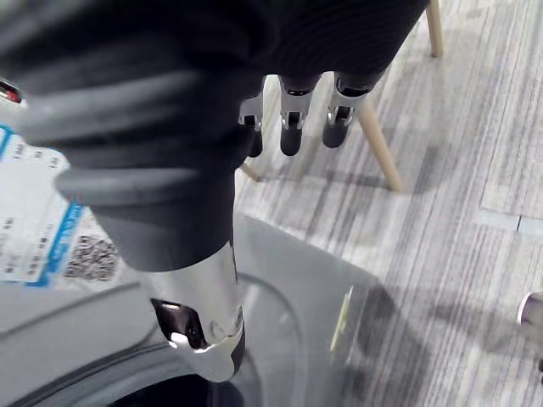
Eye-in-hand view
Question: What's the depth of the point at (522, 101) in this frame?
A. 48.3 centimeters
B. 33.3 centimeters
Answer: A

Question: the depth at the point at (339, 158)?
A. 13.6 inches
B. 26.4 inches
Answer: B

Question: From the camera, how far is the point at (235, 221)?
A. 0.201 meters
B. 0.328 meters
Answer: A

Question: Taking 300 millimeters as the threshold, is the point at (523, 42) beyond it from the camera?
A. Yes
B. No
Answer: A

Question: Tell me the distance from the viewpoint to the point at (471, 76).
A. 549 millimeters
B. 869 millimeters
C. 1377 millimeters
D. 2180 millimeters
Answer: A

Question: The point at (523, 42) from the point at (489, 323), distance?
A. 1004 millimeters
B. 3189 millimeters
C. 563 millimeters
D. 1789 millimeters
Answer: C

